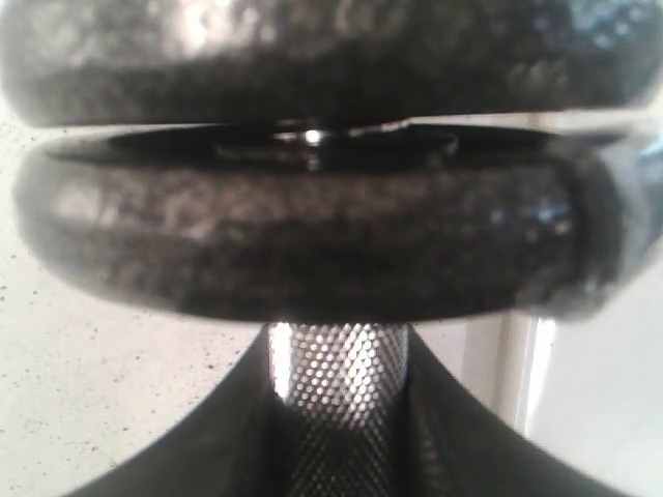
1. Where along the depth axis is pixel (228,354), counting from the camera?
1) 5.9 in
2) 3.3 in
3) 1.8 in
1
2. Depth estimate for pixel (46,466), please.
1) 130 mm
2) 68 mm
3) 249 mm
1
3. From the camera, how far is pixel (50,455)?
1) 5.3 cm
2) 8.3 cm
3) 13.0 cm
3
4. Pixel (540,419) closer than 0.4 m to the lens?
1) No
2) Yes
2
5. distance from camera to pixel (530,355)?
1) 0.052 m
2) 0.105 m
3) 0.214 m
3
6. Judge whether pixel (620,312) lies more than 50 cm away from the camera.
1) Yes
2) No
2
